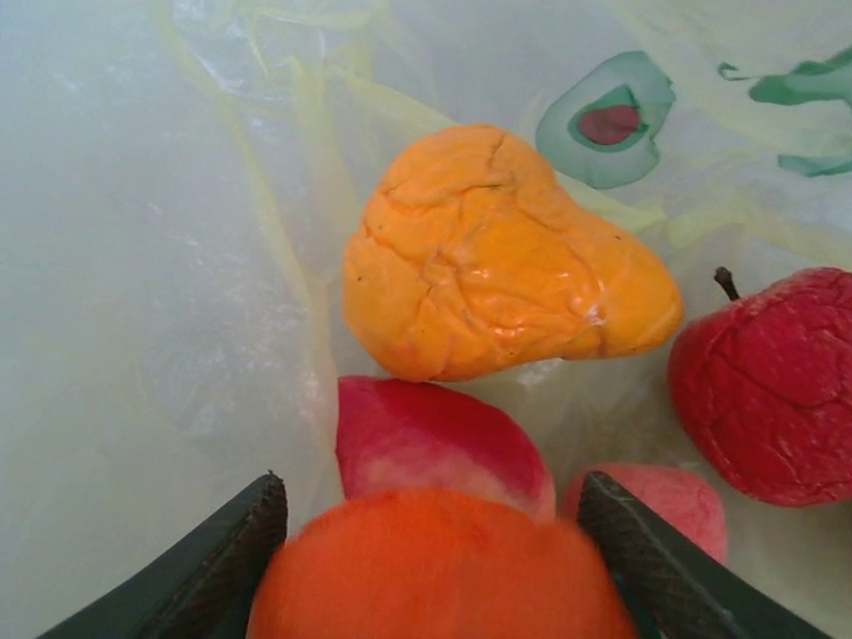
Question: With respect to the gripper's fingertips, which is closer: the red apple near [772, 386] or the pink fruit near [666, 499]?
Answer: pink fruit

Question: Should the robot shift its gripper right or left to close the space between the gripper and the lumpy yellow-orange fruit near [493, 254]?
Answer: right

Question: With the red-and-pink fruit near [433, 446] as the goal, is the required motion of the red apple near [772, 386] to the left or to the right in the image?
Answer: left

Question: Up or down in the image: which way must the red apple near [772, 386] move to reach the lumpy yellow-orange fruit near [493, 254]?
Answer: up

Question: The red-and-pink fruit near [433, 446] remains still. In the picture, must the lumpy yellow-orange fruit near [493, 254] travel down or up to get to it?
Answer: down

